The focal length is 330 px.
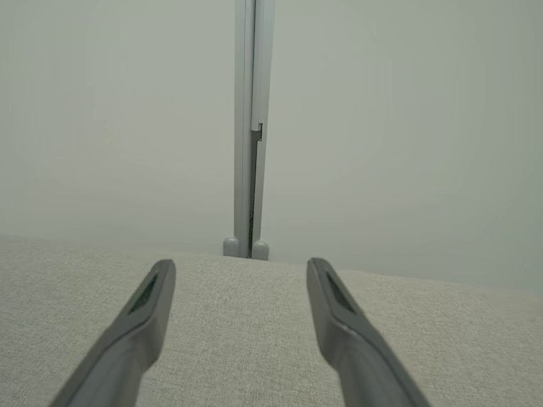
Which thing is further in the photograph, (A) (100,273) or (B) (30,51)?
(B) (30,51)

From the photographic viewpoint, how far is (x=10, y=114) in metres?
0.696

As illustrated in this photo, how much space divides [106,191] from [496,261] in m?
0.880

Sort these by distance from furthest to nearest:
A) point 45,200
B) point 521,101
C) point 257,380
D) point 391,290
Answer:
point 45,200
point 521,101
point 391,290
point 257,380

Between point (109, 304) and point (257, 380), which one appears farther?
point (109, 304)

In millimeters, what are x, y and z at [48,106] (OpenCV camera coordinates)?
(-501, -221, 683)

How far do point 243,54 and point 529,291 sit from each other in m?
0.776

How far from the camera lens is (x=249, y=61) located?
0.626 meters

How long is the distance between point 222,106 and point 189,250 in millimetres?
350

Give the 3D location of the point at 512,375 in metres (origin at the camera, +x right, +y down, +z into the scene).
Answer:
(0.199, 0.143, 0.282)

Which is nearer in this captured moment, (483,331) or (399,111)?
(483,331)

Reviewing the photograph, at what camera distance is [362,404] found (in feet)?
0.218

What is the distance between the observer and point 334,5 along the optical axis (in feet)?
1.914

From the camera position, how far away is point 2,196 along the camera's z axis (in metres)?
0.777

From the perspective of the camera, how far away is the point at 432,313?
1.181 ft

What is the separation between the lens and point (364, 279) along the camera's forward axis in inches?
16.40

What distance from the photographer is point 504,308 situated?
386mm

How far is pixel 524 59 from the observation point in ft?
1.938

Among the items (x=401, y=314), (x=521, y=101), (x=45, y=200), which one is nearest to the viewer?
(x=401, y=314)

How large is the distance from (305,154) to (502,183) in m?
0.375

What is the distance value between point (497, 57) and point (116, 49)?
0.698 metres

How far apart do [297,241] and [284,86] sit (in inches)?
13.17

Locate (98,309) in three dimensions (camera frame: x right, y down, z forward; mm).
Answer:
(-167, 103, 295)
